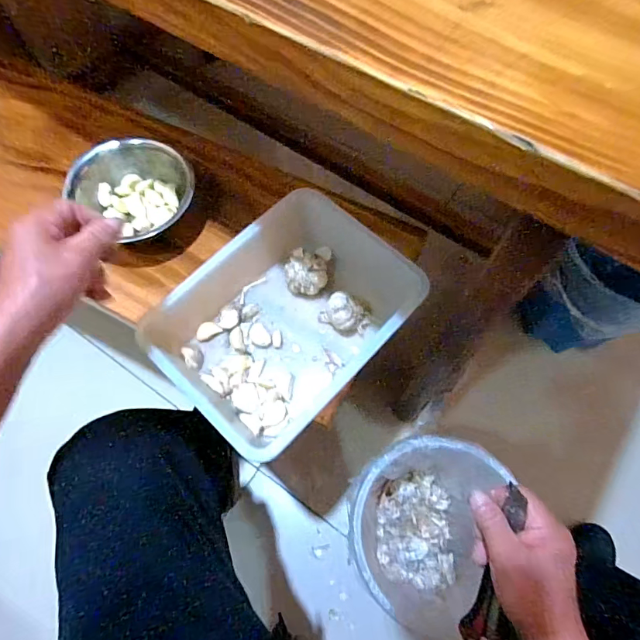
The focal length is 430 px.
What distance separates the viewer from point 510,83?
223mm

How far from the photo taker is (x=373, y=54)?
23.5 centimetres

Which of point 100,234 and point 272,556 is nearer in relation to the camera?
point 100,234

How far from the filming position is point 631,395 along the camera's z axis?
867mm

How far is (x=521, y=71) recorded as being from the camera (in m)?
0.226

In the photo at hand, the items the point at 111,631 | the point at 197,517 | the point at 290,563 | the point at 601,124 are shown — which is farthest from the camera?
the point at 290,563

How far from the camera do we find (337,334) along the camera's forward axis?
525mm

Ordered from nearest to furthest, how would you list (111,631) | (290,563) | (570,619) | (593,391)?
(570,619) < (111,631) < (290,563) < (593,391)

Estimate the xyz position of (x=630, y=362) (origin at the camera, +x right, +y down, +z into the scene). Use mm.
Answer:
(601, 82, 840)

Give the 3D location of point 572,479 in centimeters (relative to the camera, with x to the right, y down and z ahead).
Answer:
(58.1, 36.7, 99.9)

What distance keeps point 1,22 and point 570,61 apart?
0.952 m

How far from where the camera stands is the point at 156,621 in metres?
0.409

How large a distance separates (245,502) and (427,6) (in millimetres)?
813

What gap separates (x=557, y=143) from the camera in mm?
207

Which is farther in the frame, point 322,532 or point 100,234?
point 322,532

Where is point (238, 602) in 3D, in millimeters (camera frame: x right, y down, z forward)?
(-83, 287, 441)

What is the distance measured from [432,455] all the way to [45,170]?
2.331 feet

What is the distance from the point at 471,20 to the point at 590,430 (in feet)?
3.162

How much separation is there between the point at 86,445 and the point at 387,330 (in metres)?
0.328

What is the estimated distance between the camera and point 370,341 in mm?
490

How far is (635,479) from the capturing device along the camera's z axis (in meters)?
1.006

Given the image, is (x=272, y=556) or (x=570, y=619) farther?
(x=272, y=556)

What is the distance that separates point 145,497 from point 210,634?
14.4cm
